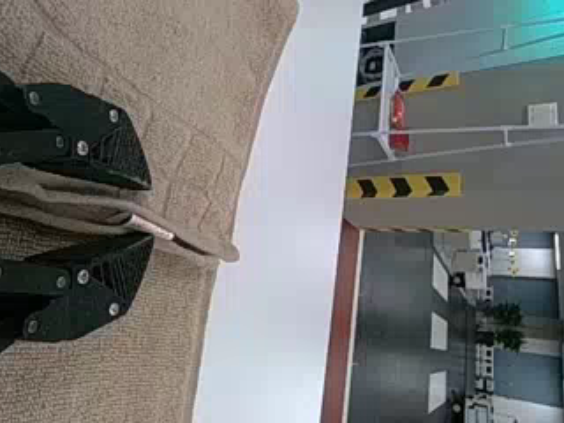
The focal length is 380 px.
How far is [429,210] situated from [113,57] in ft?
7.71

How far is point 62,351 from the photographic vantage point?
0.17 m

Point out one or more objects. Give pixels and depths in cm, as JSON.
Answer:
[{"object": "towel", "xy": [201, 53], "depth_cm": 25.0}]

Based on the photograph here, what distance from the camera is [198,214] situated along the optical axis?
9.71 inches

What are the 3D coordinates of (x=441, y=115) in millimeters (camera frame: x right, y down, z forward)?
(889, -536, 2125)

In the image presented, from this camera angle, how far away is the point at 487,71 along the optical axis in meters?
2.08

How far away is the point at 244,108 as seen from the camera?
0.930 feet

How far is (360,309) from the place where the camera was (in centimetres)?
325.0

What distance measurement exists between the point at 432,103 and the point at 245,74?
214.9cm

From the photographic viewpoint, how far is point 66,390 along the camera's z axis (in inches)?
6.89

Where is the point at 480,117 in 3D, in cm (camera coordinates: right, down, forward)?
(105.0, -50.0, 201.6)

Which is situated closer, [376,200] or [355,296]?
[376,200]

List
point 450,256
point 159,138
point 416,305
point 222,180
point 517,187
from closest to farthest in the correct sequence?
point 159,138 → point 222,180 → point 517,187 → point 416,305 → point 450,256

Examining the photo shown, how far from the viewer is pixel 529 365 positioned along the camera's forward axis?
12.12 m

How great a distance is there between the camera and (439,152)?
1.98 metres

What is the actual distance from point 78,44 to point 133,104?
38 millimetres

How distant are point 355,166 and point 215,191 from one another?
6.782ft

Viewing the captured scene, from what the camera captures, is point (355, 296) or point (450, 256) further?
point (450, 256)
